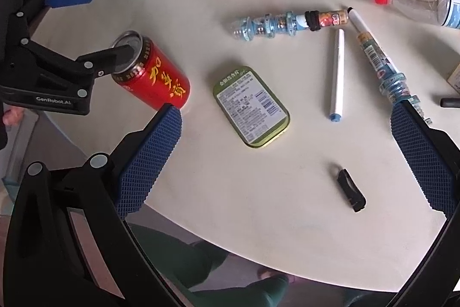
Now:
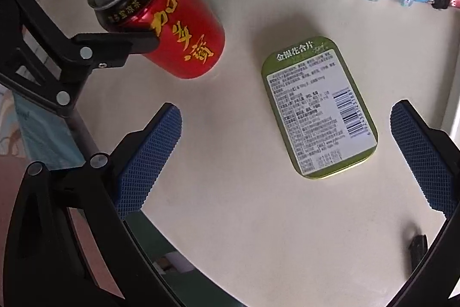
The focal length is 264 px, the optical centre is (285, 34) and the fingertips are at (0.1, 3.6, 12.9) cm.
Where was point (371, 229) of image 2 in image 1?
[304, 174]
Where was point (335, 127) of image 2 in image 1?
[260, 112]
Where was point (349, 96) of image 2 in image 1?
[264, 94]
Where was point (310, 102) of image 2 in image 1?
[243, 102]
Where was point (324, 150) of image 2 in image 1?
[257, 126]
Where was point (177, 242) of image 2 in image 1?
[183, 224]
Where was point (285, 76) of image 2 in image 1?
[226, 93]
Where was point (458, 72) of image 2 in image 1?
[335, 65]
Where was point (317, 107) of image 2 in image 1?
[248, 104]
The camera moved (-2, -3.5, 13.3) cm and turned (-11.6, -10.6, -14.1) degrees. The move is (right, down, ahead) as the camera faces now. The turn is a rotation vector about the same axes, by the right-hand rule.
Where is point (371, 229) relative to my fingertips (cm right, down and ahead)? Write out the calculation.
In image 1: (304, 174)
Lens distortion: too large to triangulate
Depth ≈ 14.0 cm
Right of the camera ≈ 6.0 cm
Down from the camera ≈ 13.6 cm
Offset = (right, down, depth) - fingertips = (6.0, 13.6, 14.0) - (0.1, 3.6, 12.9) = (5.9, 10.0, 1.1) cm
If I closed now, would that point be between the fingertips? no
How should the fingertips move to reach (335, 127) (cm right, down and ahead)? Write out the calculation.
In image 1: (260, 112)
Lens distortion: small
With the camera's turn undone = (260, 112) rotated by (11.6, 10.6, 14.1) degrees = (298, 54)
Shift in y = 54 - 127 = -73 px
Pixels from centre = 54 - 34 = 20 px
Depth = (focal length * move down - pixels from centre * move ahead) / shift = (264 * (-3.5) - 20 * 13.3) / (-73) = (-924 - 266) / (-73) = -1190 / (-73) = 16.3 cm
Right of the camera ≈ 3.2 cm
Down from the camera ≈ 6.1 cm
Offset = (right, down, depth) - fingertips = (3.2, 6.1, 16.3) - (0.1, 3.6, 12.9) = (3.1, 2.5, 3.4) cm
If I closed now, would that point be between the fingertips? no
